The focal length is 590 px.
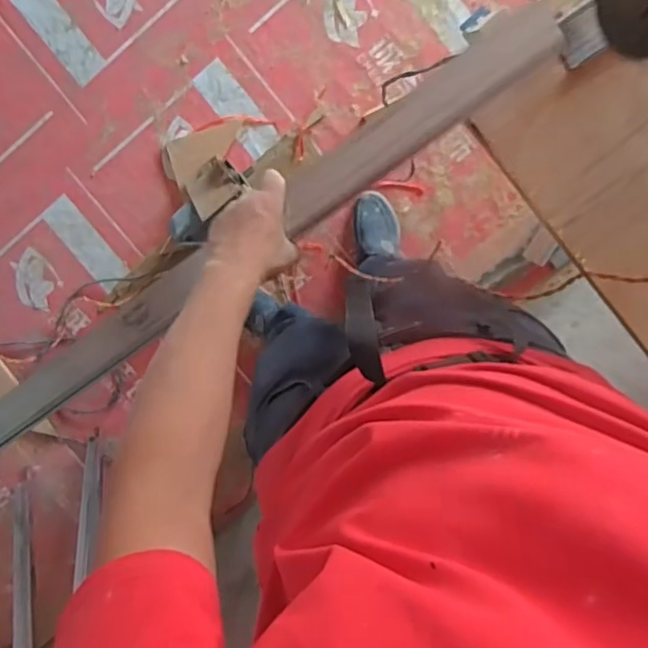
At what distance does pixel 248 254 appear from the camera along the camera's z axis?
1.848ft

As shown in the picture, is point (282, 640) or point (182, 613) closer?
point (282, 640)

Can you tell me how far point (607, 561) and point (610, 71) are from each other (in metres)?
0.52

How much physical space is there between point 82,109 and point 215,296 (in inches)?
44.84

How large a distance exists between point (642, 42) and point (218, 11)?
1.11 metres

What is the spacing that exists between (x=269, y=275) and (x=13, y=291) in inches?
48.15

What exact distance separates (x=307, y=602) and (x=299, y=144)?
128.4 cm

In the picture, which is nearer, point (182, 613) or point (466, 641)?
point (466, 641)

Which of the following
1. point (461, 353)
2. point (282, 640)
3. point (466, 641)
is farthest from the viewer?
point (461, 353)

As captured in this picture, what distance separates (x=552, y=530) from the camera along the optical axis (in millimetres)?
306

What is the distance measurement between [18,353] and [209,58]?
3.204 ft

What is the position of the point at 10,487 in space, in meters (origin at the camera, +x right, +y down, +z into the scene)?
(-0.919, 0.470, 1.635)

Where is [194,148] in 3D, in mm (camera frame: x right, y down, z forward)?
(-337, -450, 1425)

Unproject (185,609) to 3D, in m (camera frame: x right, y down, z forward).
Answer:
(-0.079, 0.154, 0.330)

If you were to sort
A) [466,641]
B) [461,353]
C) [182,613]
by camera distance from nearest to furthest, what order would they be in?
[466,641] < [182,613] < [461,353]

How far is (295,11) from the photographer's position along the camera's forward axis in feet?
4.50

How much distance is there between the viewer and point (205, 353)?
48.4 centimetres

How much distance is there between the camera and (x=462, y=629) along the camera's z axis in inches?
10.26

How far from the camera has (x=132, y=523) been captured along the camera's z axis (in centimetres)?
38.9

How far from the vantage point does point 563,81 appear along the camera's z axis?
62.2 cm

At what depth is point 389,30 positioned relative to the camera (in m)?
1.41

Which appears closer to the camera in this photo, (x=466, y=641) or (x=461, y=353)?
(x=466, y=641)

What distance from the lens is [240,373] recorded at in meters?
1.48
